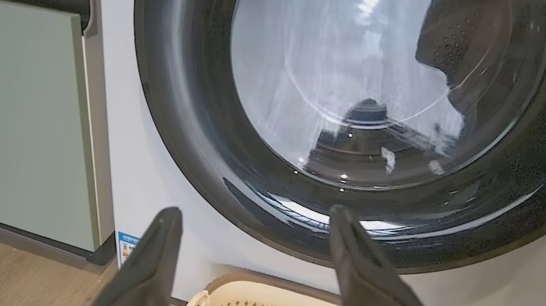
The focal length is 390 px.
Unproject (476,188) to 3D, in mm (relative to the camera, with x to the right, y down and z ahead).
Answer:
(210, 37, 400)

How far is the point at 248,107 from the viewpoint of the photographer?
447 mm

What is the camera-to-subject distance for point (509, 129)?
1.232 ft

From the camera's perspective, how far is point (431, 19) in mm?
368

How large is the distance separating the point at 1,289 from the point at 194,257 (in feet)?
1.269

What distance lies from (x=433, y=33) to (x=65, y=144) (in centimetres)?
48.5

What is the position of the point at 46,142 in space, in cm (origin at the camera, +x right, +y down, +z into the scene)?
(-32.7, -1.5, 53.3)

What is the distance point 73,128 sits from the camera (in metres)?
0.510

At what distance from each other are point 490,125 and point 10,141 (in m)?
0.633

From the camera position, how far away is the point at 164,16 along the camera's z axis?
379 mm

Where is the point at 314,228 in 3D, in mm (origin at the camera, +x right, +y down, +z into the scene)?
(50, 93, 463)

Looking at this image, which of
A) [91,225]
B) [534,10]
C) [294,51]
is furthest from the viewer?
[91,225]

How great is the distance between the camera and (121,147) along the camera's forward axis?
0.504 metres

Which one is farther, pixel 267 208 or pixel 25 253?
pixel 25 253

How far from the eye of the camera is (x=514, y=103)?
371mm

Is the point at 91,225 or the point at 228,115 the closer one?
the point at 228,115

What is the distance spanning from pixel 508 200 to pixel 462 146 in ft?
0.228

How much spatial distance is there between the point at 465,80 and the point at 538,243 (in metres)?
0.216

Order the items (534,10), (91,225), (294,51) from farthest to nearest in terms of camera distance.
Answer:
1. (91,225)
2. (294,51)
3. (534,10)

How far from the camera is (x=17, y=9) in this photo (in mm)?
443

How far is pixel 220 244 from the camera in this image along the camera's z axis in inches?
21.63

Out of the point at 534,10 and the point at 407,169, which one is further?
the point at 407,169

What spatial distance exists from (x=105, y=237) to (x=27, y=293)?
0.643 ft
